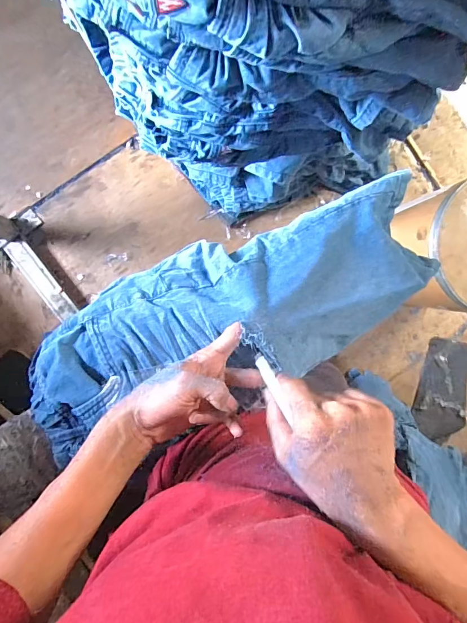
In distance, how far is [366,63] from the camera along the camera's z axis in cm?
46.5

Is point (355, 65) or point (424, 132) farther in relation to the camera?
point (424, 132)

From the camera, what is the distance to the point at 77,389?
45.6cm

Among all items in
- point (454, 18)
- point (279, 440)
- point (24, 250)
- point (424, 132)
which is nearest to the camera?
point (279, 440)

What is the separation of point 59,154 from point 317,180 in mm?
895

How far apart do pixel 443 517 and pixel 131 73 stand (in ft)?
3.38

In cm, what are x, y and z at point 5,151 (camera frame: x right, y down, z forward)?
(-78.4, -54.9, 136.1)

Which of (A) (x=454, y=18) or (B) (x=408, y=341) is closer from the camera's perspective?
(A) (x=454, y=18)

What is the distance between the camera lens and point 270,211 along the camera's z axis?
54.28 inches

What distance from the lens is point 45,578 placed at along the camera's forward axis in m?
0.33

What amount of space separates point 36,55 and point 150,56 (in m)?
1.21

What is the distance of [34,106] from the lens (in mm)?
1360

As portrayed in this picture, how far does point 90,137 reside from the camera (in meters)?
1.37

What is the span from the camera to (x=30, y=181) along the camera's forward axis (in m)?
1.34

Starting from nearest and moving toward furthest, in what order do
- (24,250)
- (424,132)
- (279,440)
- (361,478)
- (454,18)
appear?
1. (361,478)
2. (279,440)
3. (454,18)
4. (24,250)
5. (424,132)

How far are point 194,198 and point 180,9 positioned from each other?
1.09 meters

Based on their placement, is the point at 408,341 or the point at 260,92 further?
the point at 408,341

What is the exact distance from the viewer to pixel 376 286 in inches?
19.14

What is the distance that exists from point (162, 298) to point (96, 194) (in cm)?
105.8

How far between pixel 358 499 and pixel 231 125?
0.50m

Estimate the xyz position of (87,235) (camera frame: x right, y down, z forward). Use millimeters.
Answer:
(-506, -264, 1376)

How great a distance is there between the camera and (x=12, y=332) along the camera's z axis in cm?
135.8

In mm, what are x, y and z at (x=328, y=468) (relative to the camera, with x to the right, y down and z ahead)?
(73, 120, 303)
